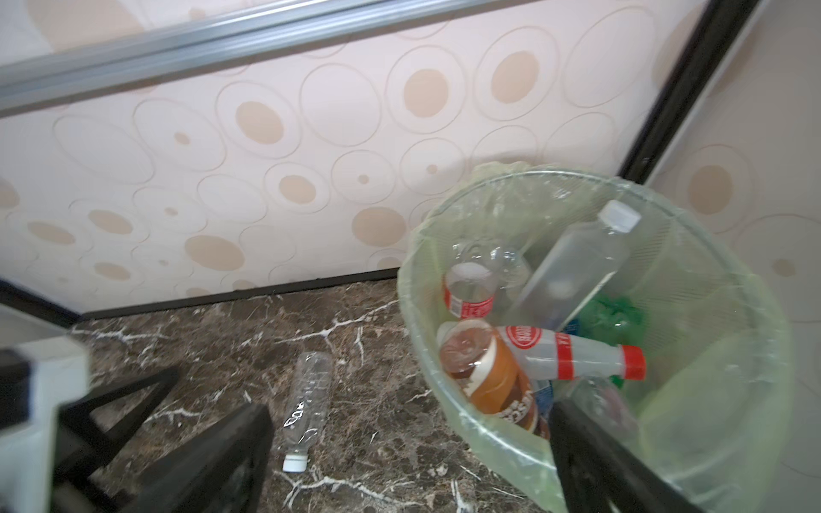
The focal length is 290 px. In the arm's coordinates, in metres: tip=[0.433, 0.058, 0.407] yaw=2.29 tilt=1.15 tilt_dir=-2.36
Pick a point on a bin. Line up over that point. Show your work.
Bin: pixel (732, 311)
Where the gripper would land: (450, 479)
Offset right in the picture: about 0.223 m
Offset up in the picture: about 0.079 m
Picture right, in the arm's axes = (cos(yaw), sin(yaw)) = (cos(2.29), sin(2.29)) = (-0.659, 0.752)
Picture up, in the arm's axes = (-sin(yaw), cos(yaw)) = (-0.752, -0.659)
Move = offset right * picture right + offset up * picture up = 0.223 * (-0.659, 0.752) + 0.079 * (-0.752, -0.659) = (-0.206, 0.116) m
Target = tip + move = (0.433, 0.058) + (-0.206, 0.116) = (0.227, 0.174) m
Distance to move = sqrt((-0.206)^2 + 0.116^2) = 0.236 m
Lined up to begin with (within 0.02 m)? 0.236 >= 0.02, so no
